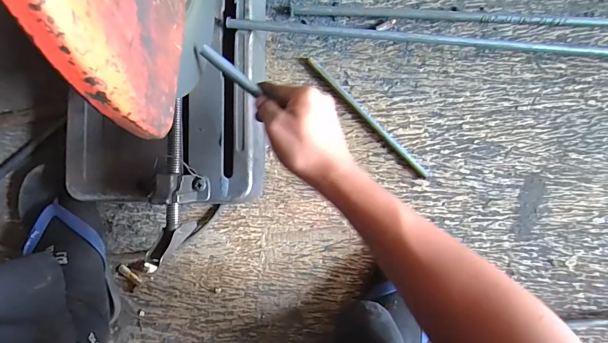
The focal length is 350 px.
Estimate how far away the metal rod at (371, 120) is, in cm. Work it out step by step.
Edge pixels: (306, 57), (427, 177)
Physical size ≈ 25.6 cm
Size in the image = √((427 − 306)² + (177 − 57)²) = 170 px
Distance = focal length × physical size / size in the image = 350 × 25.6 / 170 = 52.7 cm
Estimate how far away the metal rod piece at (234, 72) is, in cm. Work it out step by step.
Edge pixels: (201, 47), (261, 95)
Physical size ≈ 7.6 cm
Size in the image = √((261 − 201)² + (95 − 47)²) = 77 px
Distance = focal length × physical size / size in the image = 350 × 7.6 / 77 = 34.5 cm
